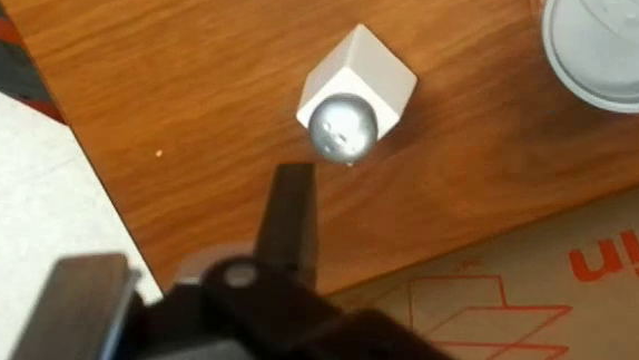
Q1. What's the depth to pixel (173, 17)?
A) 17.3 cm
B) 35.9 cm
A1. B

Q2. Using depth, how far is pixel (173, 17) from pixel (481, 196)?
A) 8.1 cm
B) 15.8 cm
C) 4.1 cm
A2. B

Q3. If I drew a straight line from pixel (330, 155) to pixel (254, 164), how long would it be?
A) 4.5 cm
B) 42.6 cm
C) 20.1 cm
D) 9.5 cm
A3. D

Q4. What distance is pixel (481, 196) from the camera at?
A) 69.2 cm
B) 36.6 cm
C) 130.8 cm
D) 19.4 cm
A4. B

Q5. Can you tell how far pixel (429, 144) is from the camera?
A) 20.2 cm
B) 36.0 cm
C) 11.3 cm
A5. B

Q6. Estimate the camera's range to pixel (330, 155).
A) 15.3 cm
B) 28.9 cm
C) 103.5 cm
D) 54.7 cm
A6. B

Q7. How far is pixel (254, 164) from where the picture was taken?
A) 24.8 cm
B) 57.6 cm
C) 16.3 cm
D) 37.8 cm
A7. D

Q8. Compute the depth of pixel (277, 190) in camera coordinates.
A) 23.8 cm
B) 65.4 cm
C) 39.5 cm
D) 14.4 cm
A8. D

